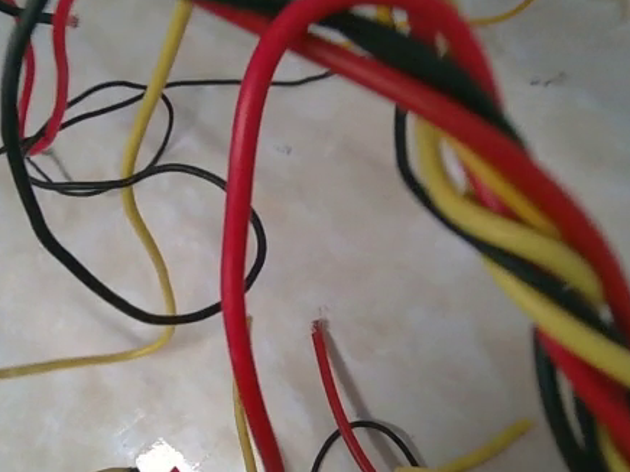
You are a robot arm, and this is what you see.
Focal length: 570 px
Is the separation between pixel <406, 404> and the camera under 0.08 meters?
No
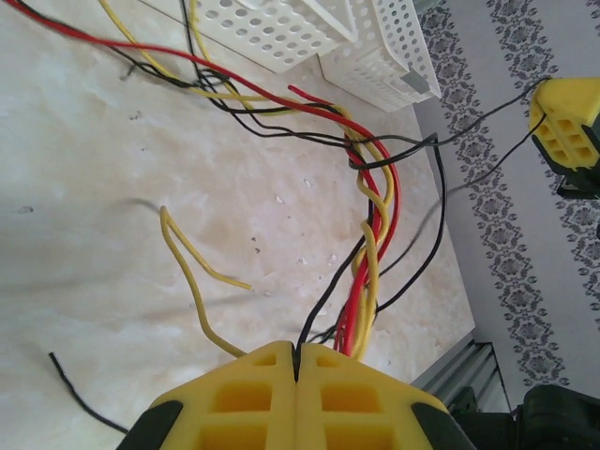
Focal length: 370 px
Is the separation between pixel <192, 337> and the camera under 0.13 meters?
No
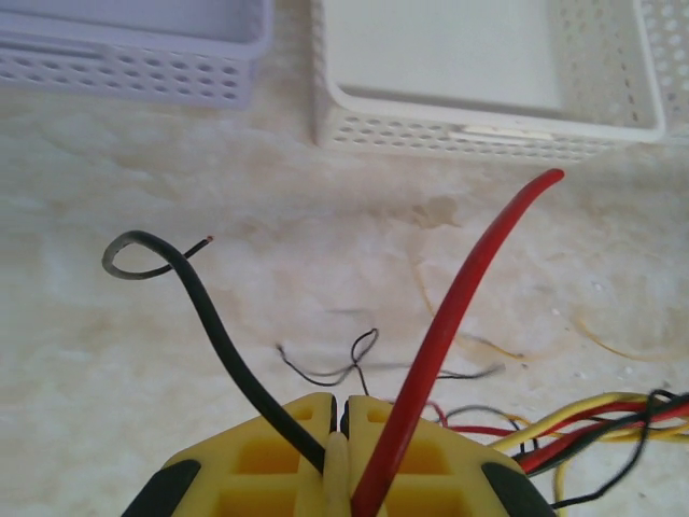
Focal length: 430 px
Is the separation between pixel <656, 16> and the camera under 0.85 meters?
Yes
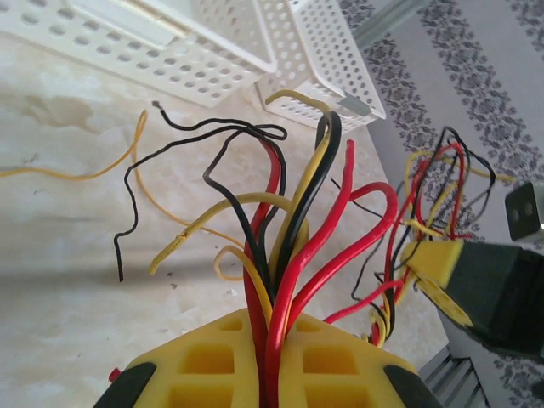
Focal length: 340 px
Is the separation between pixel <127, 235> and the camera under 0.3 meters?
Yes
